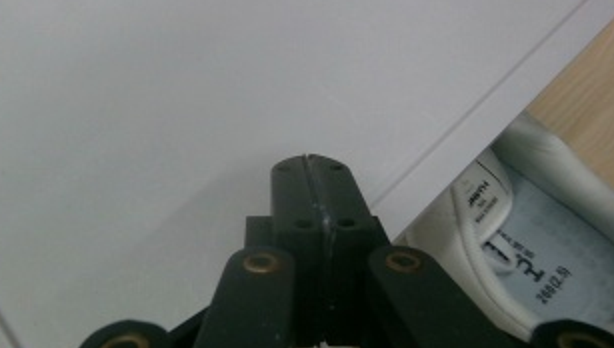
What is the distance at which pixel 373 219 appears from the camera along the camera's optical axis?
0.273 feet

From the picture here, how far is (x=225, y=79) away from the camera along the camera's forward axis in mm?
130

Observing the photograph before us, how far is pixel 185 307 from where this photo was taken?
105 mm

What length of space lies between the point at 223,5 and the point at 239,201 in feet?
0.22

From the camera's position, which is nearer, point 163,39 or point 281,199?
point 281,199

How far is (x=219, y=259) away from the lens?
0.11 meters

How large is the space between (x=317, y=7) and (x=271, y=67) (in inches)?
1.08

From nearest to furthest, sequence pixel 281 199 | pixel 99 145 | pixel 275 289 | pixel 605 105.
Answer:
pixel 275 289
pixel 281 199
pixel 99 145
pixel 605 105

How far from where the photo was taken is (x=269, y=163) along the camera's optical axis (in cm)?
12.1

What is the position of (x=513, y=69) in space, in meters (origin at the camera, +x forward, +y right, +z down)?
(0.135, 0.061, -0.031)

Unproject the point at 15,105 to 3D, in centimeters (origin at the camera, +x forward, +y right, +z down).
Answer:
(12.2, -8.8, -2.1)

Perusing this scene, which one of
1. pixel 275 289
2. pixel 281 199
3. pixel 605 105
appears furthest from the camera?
pixel 605 105

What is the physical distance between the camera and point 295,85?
0.13m

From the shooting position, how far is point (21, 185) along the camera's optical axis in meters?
0.11

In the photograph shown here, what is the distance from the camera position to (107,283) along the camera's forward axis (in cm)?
10.6

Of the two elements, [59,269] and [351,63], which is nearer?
[59,269]

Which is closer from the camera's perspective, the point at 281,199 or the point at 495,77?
the point at 281,199

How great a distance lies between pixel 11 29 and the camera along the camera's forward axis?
13.3cm

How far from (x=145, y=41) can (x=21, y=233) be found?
0.07 m

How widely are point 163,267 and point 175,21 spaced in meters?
0.08

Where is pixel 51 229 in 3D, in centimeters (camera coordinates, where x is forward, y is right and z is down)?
(10.9, -6.8, 1.5)

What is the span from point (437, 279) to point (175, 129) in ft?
0.28
